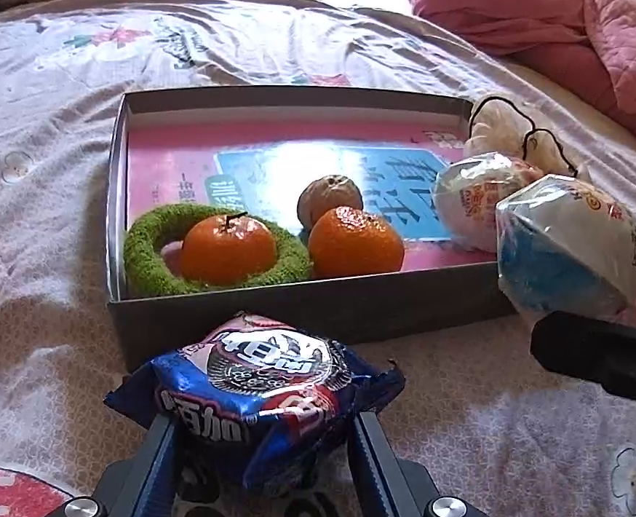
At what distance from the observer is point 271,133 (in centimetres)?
32.4

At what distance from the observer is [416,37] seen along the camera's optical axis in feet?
2.33

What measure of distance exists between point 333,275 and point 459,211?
0.09 meters

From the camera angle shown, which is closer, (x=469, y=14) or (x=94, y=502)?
(x=94, y=502)

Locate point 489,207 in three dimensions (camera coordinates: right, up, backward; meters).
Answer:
(0.088, 0.027, -0.218)

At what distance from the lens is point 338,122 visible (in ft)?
1.17

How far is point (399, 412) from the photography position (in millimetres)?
154

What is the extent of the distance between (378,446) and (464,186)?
0.541 ft

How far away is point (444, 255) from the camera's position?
234mm

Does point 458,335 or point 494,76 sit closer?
point 458,335

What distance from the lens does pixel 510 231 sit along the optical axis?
11.4 centimetres

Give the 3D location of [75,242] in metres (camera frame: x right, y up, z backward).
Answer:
(-0.119, 0.010, -0.199)

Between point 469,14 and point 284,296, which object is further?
point 469,14

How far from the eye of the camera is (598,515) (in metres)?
0.13

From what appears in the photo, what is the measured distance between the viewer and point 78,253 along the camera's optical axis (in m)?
0.19

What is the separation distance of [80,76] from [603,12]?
999 millimetres

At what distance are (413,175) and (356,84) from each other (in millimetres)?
210

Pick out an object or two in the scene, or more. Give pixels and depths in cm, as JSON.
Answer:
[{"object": "brown nut-like fruit", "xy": [327, 196], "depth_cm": 21.4}, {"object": "shallow grey box", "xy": [312, 310], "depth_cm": 16.1}, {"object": "tangerine", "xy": [228, 247], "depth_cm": 16.9}, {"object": "rolled pink quilt", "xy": [604, 33], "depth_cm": 69.3}, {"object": "blue cookie packet", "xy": [269, 381], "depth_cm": 10.9}]
